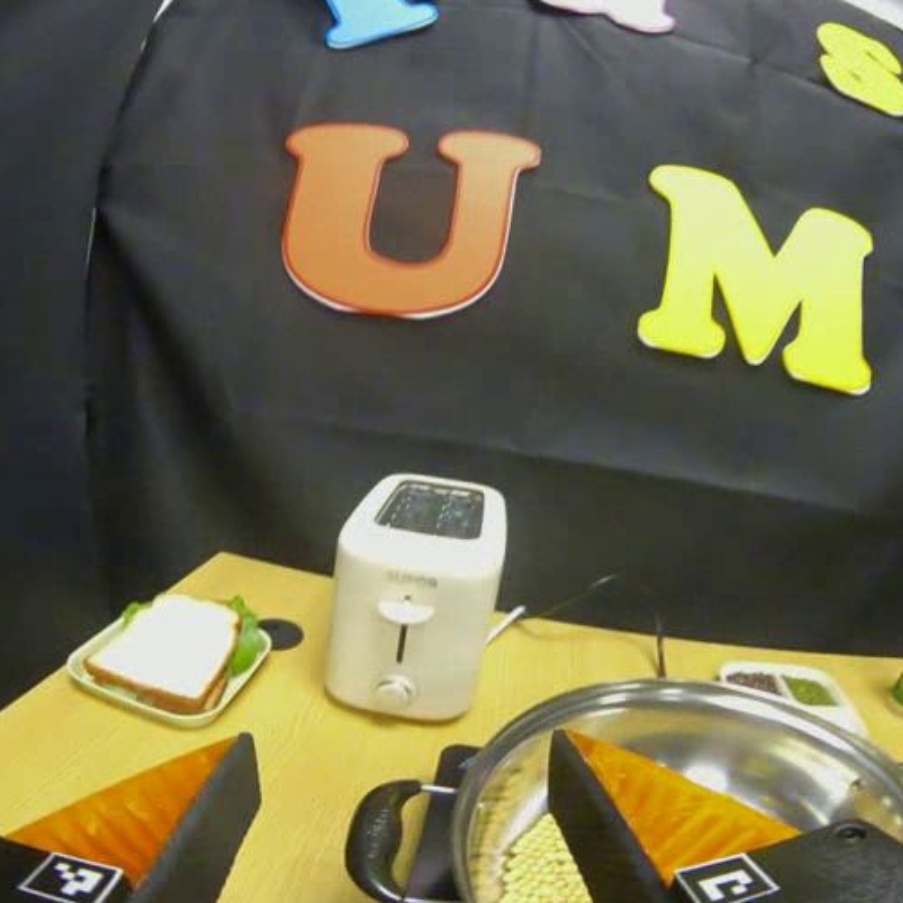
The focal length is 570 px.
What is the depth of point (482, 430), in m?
0.67
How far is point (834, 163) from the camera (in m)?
0.49
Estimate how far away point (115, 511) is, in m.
0.70
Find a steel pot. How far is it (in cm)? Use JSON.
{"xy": [722, 733], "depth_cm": 28.7}
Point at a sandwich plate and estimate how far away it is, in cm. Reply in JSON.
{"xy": [110, 694], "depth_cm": 35.8}
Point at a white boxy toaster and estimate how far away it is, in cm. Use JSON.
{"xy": [420, 541], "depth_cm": 40.4}
